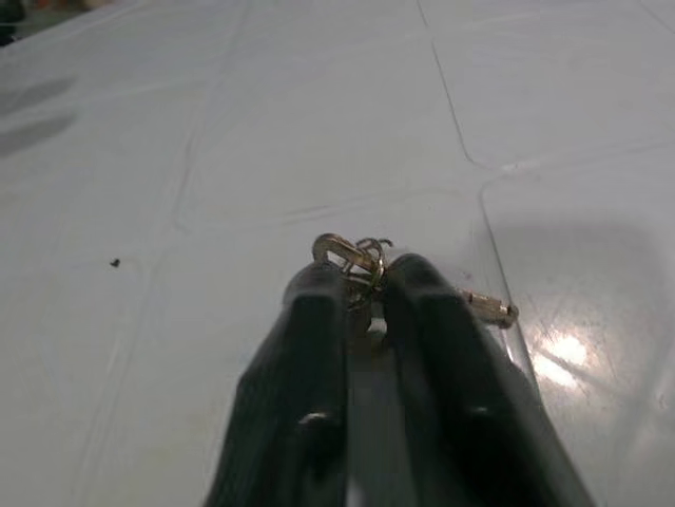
which farther pixel (595, 415) or pixel (204, 99): Pixel (204, 99).
range pixel (595, 415) to pixel (435, 349): 5 cm.
depth of pixel (198, 449): 10 cm.
range to pixel (478, 209): 13 cm.
pixel (117, 357)/pixel (306, 192) farther from lens: Pixel (306, 192).
pixel (435, 349) observed depth: 7 cm.
